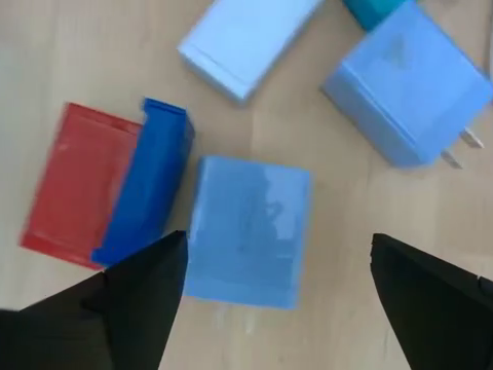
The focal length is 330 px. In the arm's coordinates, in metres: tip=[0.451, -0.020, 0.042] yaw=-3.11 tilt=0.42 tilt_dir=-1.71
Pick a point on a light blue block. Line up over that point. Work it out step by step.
Light blue block: pixel (249, 231)
Going straight down, the gripper lands at: (268, 241)
Gap right in the picture ≈ -0.008 m
Gap up in the picture ≈ 0.003 m
Picture right, in the arm's axes = (cos(yaw), sin(yaw)) = (cos(-3.11), sin(-3.11)) = (-1.000, -0.032)
Picture up, in the arm's axes = (-sin(yaw), cos(yaw)) = (0.032, -1.000)
Move = gap right × picture right + gap up × picture up = -0.008 × (-1.000, -0.032) + 0.003 × (0.032, -1.000) = (0.008, -0.003) m
Goal = tip + move = (0.451, -0.020) + (0.008, -0.003) = (0.459, -0.023) m
Distance to move = √(0.008² + (-0.003)²) = 0.009 m
Already lined up (within 0.02 m)? 0.009 < 0.02, so yes
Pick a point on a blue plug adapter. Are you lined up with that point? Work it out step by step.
Blue plug adapter: pixel (408, 83)
Going straight down, the gripper lands at: (268, 241)
Gap right in the picture ≈ 0.055 m
Gap up in the picture ≈ 0.061 m
Picture right, in the arm's axes = (cos(yaw), sin(yaw)) = (cos(-3.11), sin(-3.11)) = (-1.000, -0.032)
Picture up, in the arm's axes = (-sin(yaw), cos(yaw)) = (0.032, -1.000)
Move = gap right × picture right + gap up × picture up = 0.055 × (-1.000, -0.032) + 0.061 × (0.032, -1.000) = (-0.053, -0.063) m
Goal = tip + move = (0.451, -0.020) + (-0.053, -0.063) = (0.398, -0.083) m
Distance to move = √((-0.053)² + (-0.063)²) = 0.082 m
Lined up (within 0.02 m)? 0.082 ≥ 0.02, so no
